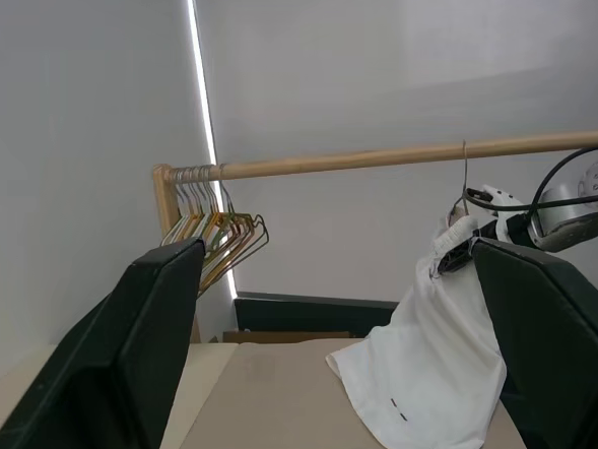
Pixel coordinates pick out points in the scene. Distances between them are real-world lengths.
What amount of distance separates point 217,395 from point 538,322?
1.856 ft

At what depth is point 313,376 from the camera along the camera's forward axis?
589 millimetres

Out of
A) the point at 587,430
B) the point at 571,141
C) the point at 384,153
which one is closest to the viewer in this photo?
the point at 587,430

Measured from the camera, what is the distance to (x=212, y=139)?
54.61 inches

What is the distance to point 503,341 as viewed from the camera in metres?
0.09

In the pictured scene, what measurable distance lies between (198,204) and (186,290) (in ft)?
2.11

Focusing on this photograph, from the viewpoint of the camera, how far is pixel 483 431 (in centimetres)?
43.7

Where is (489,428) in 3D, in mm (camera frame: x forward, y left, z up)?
(444, -216, -231)

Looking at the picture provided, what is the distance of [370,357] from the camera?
615 mm

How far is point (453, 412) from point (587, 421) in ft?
1.52

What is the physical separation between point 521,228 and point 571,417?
0.41 metres

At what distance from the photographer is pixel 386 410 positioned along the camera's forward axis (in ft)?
1.61

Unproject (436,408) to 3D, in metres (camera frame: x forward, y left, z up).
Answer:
(0.478, -0.166, -0.225)

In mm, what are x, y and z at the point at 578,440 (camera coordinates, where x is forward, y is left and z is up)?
(66, -47, -37)

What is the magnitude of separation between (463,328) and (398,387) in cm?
11.7

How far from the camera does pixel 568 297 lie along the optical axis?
0.07 m

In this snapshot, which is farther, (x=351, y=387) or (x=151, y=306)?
(x=351, y=387)

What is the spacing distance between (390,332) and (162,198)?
0.45 metres

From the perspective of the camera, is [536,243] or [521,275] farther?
[536,243]

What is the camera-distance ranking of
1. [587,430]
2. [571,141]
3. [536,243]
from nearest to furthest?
[587,430] < [536,243] < [571,141]

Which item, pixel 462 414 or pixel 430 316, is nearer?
pixel 462 414

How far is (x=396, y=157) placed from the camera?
25.22 inches

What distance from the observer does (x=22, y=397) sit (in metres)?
0.06
